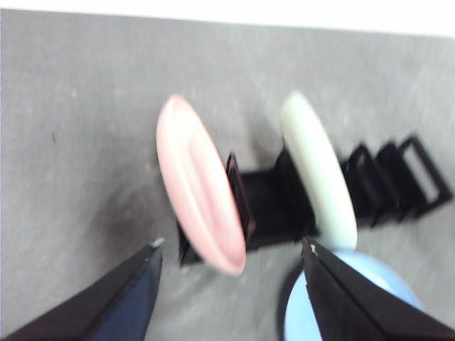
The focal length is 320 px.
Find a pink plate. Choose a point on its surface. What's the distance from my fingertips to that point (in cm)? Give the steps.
Where the fingertips would meet: at (235, 248), depth ≈ 12.3 cm
Pink plate: at (190, 182), depth ≈ 28.6 cm
Ahead = object depth − fingertip depth = 28.6 − 12.3 = 16.3 cm
Right of the fingertips ≈ -3.9 cm
Down from the fingertips ≈ -1.9 cm
Straight-line distance = √(ahead² + right² + down²) = √(16.3² + (-3.9)² + (-1.9)²) = 16.9 cm
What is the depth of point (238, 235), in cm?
40.4
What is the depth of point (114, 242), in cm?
39.3
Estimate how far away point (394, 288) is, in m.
0.438
